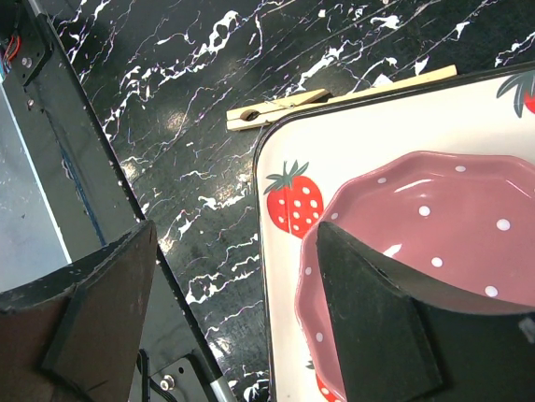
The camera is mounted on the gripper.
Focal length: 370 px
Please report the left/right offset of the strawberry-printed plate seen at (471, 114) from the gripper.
Close to 0.154 metres to the right.
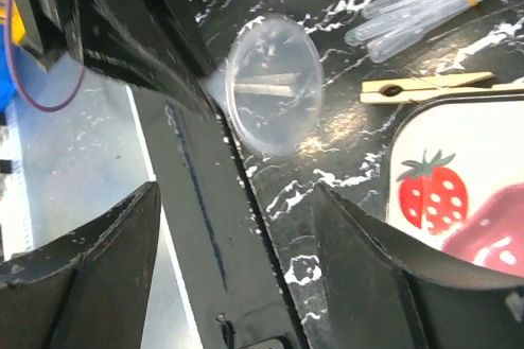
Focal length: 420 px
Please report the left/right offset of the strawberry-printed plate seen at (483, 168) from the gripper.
Close to 0.164 metres to the right.
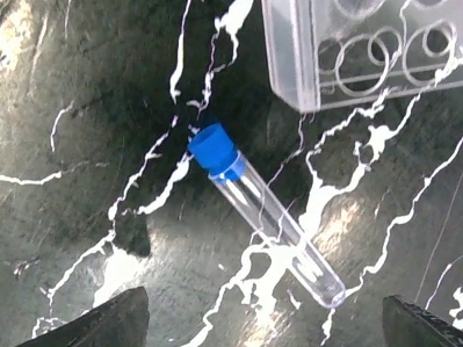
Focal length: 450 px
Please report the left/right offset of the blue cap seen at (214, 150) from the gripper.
Close to 0.017 metres to the left.
